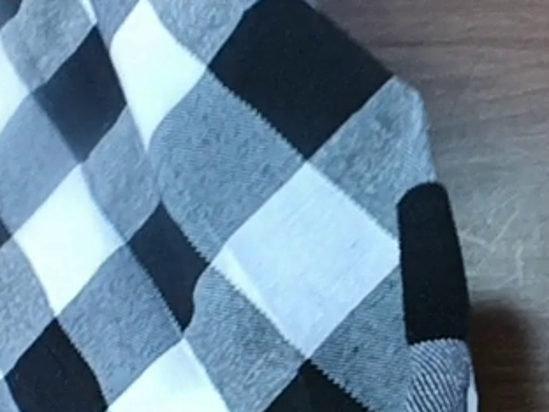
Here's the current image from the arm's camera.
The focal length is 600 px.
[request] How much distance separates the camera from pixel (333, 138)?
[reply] 17.3 centimetres
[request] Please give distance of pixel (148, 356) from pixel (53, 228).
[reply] 6.2 centimetres
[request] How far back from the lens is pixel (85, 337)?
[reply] 20.2 centimetres
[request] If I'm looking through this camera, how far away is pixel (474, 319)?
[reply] 16.4 centimetres
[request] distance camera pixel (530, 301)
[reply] 15.9 centimetres
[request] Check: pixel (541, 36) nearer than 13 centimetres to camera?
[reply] Nope
